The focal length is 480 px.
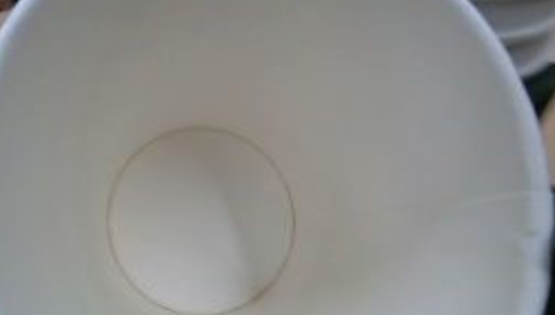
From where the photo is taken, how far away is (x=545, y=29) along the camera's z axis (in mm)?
147

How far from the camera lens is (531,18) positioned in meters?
0.143

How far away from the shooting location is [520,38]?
145 millimetres

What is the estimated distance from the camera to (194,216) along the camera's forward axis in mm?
106
